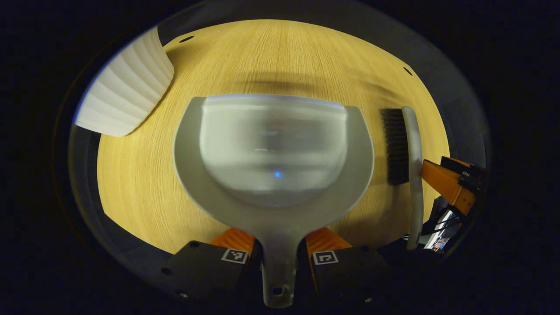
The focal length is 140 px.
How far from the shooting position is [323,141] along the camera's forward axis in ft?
0.497

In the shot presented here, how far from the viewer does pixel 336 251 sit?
0.208 ft

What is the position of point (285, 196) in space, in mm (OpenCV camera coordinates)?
(7, 44, 142)

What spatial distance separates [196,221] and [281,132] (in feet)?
0.531

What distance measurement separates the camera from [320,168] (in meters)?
0.149

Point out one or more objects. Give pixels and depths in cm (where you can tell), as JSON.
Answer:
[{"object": "broom", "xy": [404, 148]}, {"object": "desktop", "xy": [144, 183]}, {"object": "dustpan", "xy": [273, 153], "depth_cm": 14.7}, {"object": "garbage bin", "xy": [124, 94]}]

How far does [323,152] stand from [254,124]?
84 mm

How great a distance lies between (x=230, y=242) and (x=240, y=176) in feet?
0.256

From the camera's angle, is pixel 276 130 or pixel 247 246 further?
pixel 276 130

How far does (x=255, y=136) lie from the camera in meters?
0.146

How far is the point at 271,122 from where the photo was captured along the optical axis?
0.147 meters

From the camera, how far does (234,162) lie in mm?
142

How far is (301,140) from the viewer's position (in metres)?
0.150

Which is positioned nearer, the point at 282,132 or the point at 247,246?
the point at 247,246

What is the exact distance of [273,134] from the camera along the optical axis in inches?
5.83

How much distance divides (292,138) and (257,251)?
0.126 meters

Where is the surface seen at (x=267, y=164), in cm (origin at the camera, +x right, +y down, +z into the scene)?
(-1.2, 0.5, 14.6)
